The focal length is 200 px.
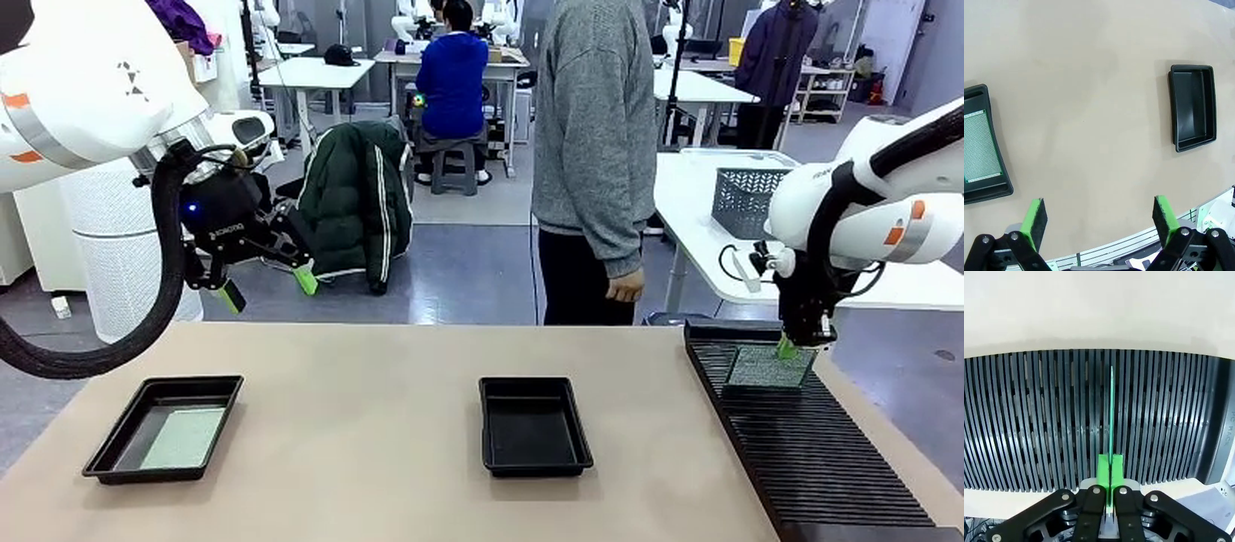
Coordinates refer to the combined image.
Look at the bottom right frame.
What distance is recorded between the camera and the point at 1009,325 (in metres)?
0.20

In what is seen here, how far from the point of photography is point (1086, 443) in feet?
0.77

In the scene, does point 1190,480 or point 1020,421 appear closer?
point 1020,421

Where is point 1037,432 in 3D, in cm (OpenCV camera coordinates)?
(-7.0, 2.9, 21.9)

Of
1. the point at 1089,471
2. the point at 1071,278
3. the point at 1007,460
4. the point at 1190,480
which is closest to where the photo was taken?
the point at 1071,278

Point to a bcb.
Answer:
[1111, 411]

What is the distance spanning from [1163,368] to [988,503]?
1.086 ft

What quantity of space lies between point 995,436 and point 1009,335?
11.8cm

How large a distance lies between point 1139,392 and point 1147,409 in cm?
2.2

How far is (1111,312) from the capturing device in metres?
0.21

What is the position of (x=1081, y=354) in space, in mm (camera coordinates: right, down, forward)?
(-18, -53, 200)

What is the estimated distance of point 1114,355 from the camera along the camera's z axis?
0.20m

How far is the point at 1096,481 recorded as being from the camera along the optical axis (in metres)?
0.12

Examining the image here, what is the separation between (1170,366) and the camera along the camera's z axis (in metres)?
0.21

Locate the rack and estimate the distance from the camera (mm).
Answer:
[1010, 424], 213 mm

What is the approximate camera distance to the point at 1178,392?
0.730ft

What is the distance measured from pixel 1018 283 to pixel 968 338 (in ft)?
0.29

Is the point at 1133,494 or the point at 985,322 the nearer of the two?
the point at 1133,494

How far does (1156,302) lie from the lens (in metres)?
0.21
